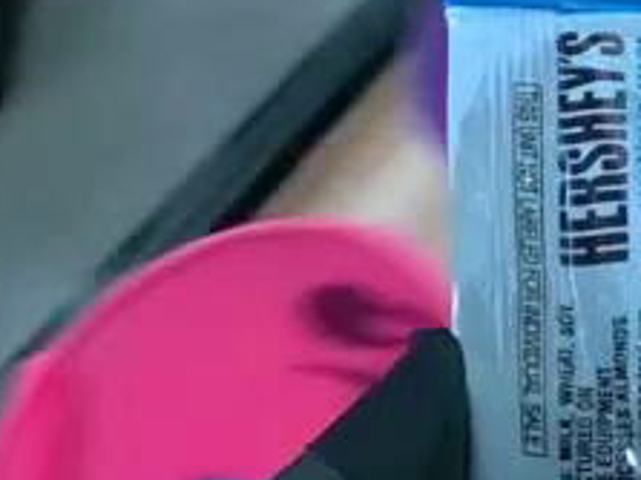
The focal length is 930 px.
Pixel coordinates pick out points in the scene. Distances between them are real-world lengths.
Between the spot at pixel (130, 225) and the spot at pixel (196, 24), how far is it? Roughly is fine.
About 0.6 m
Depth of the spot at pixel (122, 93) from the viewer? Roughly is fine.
About 2.2 m
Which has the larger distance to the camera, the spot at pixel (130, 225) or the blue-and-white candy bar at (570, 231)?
The spot at pixel (130, 225)
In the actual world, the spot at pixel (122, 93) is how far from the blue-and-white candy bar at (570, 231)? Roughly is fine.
About 2.2 m
